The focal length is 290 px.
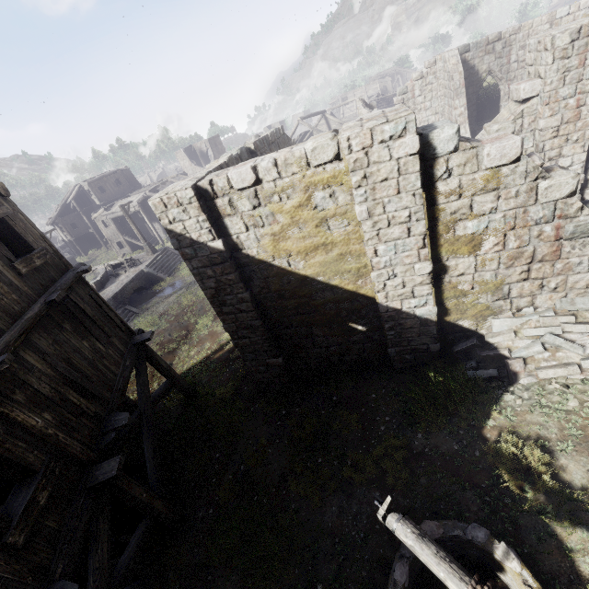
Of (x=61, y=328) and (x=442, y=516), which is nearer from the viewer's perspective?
(x=442, y=516)

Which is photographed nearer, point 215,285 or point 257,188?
point 257,188

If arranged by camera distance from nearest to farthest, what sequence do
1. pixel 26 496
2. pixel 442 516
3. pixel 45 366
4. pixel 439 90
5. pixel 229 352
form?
1. pixel 26 496
2. pixel 442 516
3. pixel 45 366
4. pixel 229 352
5. pixel 439 90

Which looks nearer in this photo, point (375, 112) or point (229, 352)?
point (375, 112)

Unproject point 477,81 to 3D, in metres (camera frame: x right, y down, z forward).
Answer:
(12.13, -14.15, 19.56)

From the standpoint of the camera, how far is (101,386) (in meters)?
7.50

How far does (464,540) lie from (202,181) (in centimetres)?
819

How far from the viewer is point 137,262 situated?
2661 centimetres

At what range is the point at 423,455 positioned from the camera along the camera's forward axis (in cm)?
660

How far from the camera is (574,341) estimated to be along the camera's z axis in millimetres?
6516

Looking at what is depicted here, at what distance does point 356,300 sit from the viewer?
26.1 ft

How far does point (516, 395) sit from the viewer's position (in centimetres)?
656

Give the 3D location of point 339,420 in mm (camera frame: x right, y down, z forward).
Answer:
(1299, 3656, 8570)

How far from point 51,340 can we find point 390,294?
7.99m

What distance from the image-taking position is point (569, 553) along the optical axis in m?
4.35

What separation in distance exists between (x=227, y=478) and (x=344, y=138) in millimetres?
9332

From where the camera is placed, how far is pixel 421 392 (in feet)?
24.4

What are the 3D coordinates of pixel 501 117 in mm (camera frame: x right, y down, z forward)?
(6709, -5752, 9562)

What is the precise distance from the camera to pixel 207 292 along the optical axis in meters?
8.41

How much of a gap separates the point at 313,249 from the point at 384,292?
2048 millimetres

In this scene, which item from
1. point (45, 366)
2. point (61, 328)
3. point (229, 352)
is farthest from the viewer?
point (229, 352)

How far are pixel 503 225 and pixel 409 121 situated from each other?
3112mm

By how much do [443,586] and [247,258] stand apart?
7393 millimetres
